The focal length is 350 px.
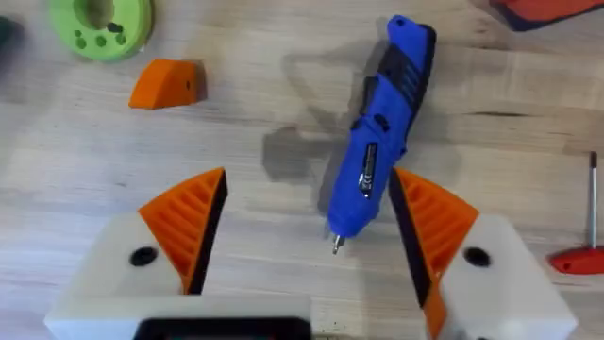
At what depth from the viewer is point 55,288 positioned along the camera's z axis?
0.399 m

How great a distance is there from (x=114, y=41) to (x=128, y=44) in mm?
13

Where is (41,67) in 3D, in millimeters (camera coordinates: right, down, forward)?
(-263, -96, 341)

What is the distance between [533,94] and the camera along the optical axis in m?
0.326

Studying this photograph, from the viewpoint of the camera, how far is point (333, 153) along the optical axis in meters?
0.348

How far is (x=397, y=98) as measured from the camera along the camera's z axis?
0.296 m

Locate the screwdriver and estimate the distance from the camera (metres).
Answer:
(377, 161), 0.305 metres

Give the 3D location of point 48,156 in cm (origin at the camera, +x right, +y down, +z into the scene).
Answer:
(-27.1, -0.9, 36.2)

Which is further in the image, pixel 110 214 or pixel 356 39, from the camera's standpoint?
pixel 110 214

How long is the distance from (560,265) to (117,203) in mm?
467

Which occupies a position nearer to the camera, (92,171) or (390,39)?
(390,39)

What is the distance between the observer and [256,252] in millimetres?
377

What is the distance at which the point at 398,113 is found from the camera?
0.298 metres

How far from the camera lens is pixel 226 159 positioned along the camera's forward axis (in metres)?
0.354

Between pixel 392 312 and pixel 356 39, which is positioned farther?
pixel 392 312

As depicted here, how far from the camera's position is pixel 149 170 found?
361 mm

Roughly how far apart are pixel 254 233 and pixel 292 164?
0.286ft

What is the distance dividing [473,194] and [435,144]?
66mm
